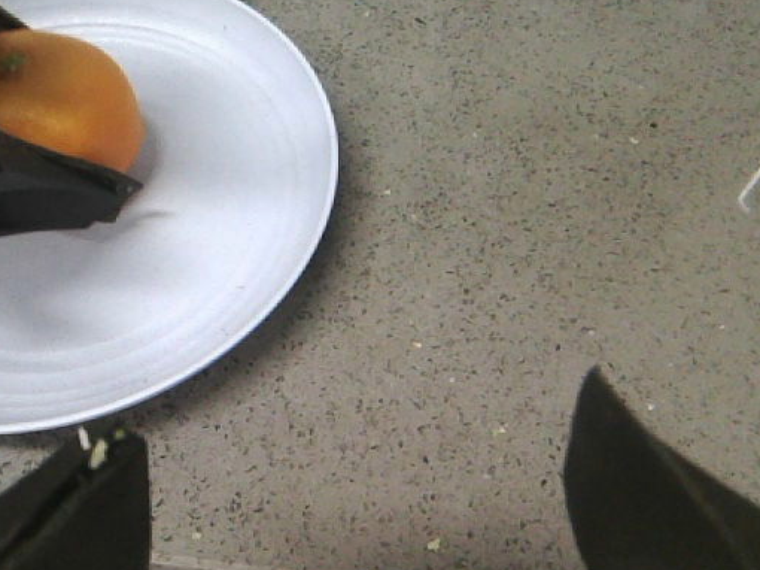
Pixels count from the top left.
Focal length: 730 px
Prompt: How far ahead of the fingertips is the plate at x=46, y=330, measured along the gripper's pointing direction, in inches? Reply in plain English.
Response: Projected onto the approach axis, the distance from the fingertips to the plate at x=46, y=330 comes to 6.2in.

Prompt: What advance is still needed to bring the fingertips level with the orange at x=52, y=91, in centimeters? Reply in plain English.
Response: In the gripper's forward direction, the gap from the tips to the orange at x=52, y=91 measures 16.8cm.

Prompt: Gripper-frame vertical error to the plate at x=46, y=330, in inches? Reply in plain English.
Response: The gripper's vertical error to the plate at x=46, y=330, expressed in its own frame, is 2.1in down.

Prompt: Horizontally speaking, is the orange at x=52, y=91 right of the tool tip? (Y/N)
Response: N.

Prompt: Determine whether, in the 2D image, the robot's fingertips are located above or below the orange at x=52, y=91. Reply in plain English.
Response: In the 2D image, the robot's fingertips are below the orange at x=52, y=91.

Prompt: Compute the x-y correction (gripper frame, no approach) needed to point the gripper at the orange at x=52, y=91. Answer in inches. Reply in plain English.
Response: Aligning the claw with the orange at x=52, y=91 in the gripper's own frame takes 4.1in to the left and 1.4in up.

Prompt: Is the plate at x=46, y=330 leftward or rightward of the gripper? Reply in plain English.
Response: Aligning the TCP with the plate at x=46, y=330 requires a shift to the left.

